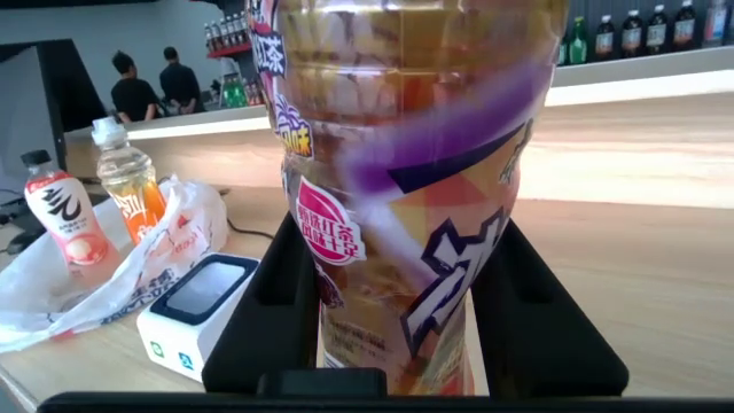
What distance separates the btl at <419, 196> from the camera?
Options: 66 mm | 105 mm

66 mm

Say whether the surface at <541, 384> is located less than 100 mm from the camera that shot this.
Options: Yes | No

Yes

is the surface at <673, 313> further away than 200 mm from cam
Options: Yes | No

Yes

